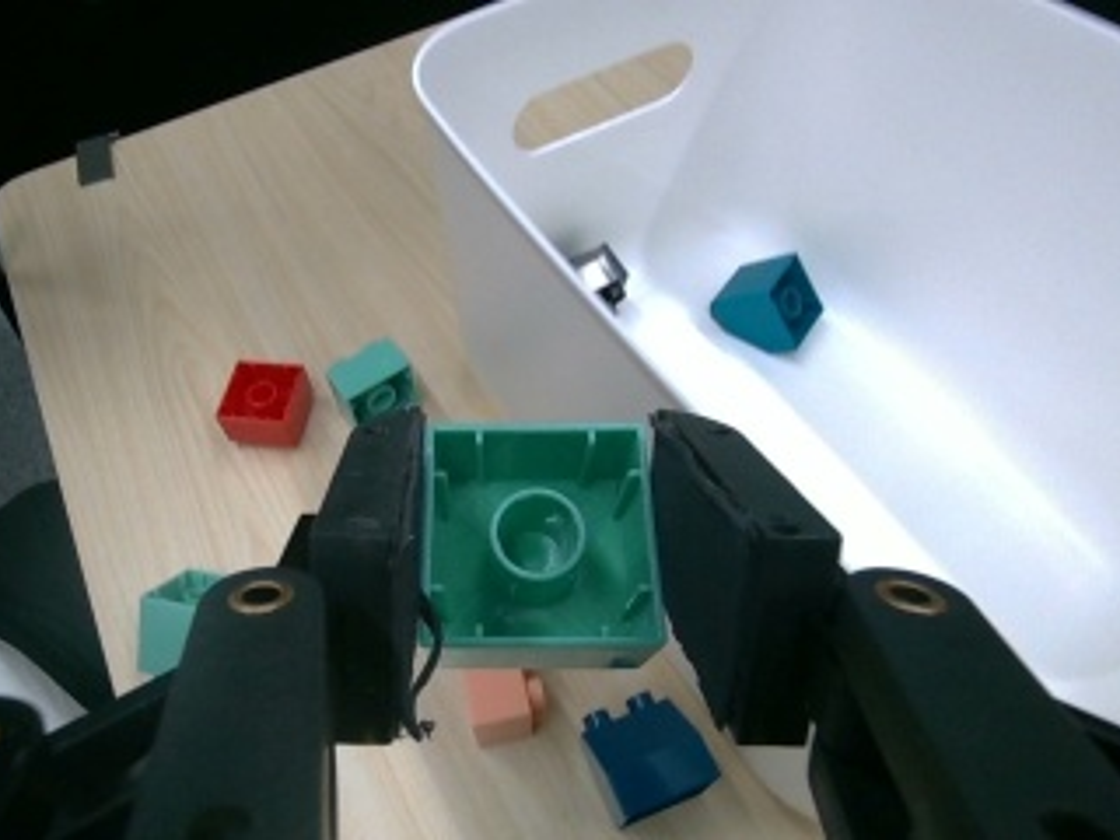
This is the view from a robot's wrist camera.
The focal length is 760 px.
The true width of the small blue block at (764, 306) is 3.8 cm.
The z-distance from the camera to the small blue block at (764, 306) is 32.2 cm.
